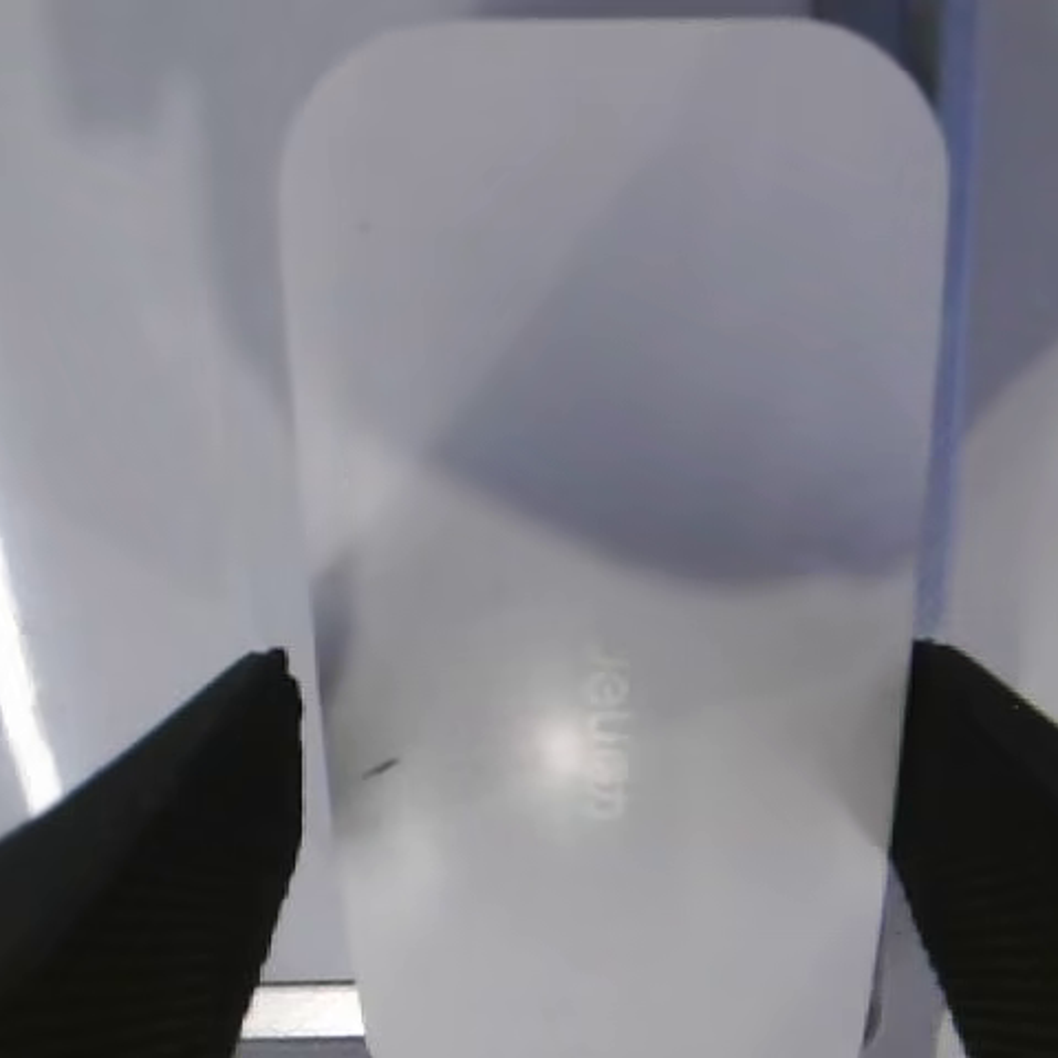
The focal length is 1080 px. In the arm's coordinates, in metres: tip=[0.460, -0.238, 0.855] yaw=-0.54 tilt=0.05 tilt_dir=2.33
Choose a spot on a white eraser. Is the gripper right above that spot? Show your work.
White eraser: at (609, 483)
Going straight down, the gripper lands at: (589, 715)
Error right in the picture: about 0.003 m
Error up in the picture: about 0.031 m
Picture right, in the arm's axes = (cos(yaw), sin(yaw)) = (cos(-0.54), sin(-0.54)) = (0.858, -0.514)
Picture up, in the arm's axes = (-sin(yaw), cos(yaw)) = (0.514, 0.858)
Move = error right * picture right + error up * picture up = 0.003 * (0.858, -0.514) + 0.031 * (0.514, 0.858) = (0.019, 0.025) m
Target = tip + move = (0.460, -0.238) + (0.019, 0.025) = (0.479, -0.213) m
Length of the move = sqrt(0.019^2 + 0.025^2) = 0.031 m
Lined up (within 0.02 m)? 0.031 >= 0.02, so no
